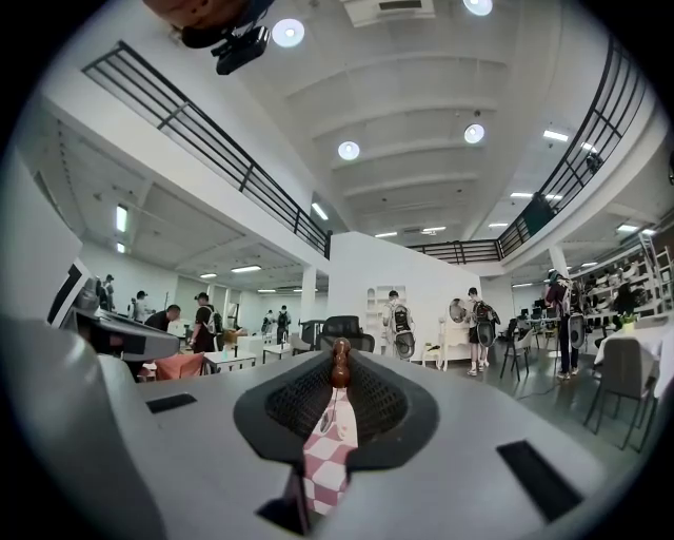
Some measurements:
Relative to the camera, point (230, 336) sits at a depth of 580 centimetres.
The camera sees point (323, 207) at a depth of 594 centimetres.
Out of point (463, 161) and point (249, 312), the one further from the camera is point (249, 312).
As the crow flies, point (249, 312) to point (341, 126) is 822 centimetres.
